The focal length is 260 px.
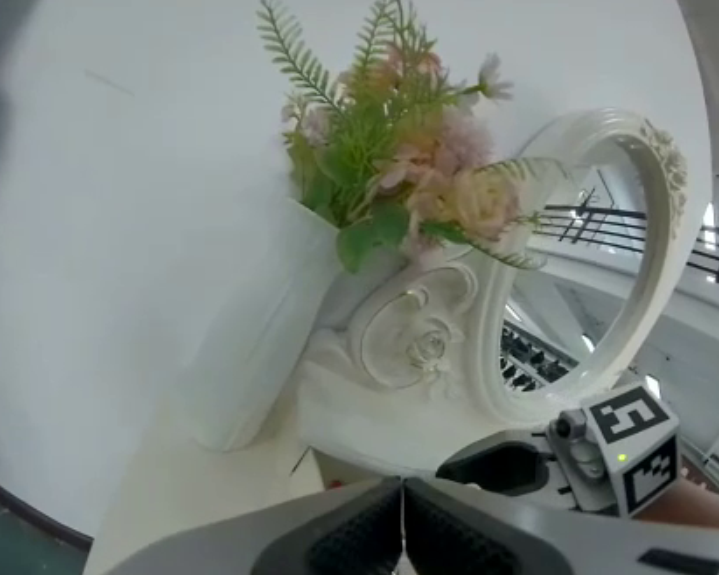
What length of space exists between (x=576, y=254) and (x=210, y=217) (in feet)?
12.94

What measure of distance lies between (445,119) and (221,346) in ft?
0.75

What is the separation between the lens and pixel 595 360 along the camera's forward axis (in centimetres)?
46.5

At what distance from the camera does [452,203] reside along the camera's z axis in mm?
139

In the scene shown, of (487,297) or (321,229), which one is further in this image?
(487,297)

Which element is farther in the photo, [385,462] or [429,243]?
[429,243]

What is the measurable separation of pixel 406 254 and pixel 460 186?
198mm

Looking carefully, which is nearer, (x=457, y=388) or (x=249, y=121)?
(x=249, y=121)

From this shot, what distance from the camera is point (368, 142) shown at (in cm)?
14.5

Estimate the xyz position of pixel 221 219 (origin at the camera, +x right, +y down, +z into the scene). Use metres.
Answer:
(-0.145, -0.075, 0.273)

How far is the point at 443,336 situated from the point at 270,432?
23.7 cm

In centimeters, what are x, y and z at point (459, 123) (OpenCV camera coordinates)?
(5.4, -9.8, 14.0)

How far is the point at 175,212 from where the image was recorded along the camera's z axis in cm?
26.4

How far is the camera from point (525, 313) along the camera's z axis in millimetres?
3657

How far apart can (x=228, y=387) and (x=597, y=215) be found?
495.8 cm

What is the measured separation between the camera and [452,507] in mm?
59

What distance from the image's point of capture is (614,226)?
9.291ft

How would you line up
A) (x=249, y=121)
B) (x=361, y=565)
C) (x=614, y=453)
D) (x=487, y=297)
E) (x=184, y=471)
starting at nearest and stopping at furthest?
(x=361, y=565) < (x=614, y=453) < (x=184, y=471) < (x=249, y=121) < (x=487, y=297)

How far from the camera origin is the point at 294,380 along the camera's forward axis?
0.898 feet

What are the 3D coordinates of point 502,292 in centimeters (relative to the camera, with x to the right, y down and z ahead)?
(18.9, 0.1, 32.2)

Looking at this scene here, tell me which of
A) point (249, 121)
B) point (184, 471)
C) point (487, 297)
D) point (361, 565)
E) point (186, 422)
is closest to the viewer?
point (361, 565)

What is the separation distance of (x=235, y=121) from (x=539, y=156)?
36.8 cm

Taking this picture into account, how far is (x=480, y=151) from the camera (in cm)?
14.7
